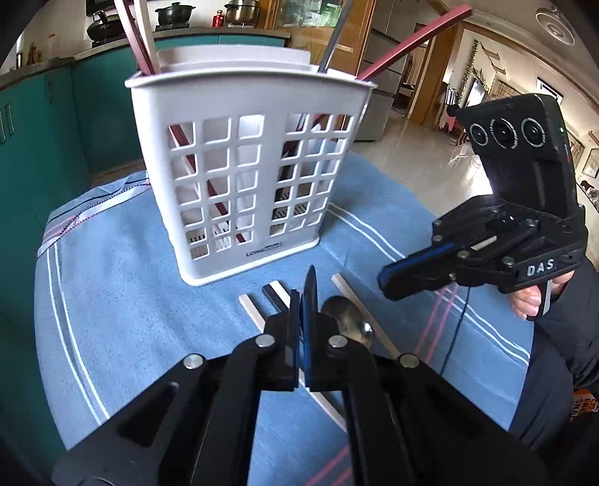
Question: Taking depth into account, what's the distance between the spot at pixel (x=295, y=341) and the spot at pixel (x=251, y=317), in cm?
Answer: 9.2 cm.

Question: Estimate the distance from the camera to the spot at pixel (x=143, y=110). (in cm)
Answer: 6.8 cm.

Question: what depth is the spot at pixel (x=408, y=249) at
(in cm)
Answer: 24.8 cm.

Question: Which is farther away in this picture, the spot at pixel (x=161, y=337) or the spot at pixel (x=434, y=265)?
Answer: The spot at pixel (x=161, y=337).

